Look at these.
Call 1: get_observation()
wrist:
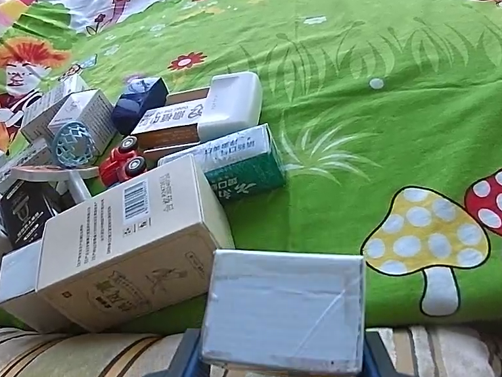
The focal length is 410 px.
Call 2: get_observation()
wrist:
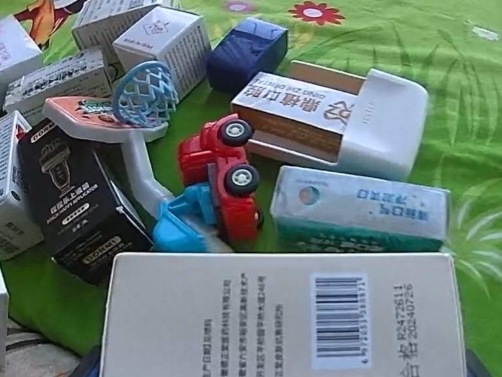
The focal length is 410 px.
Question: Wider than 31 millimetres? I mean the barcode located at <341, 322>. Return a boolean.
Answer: false

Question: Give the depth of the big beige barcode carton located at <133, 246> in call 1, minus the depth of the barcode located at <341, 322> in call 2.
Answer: 76 millimetres

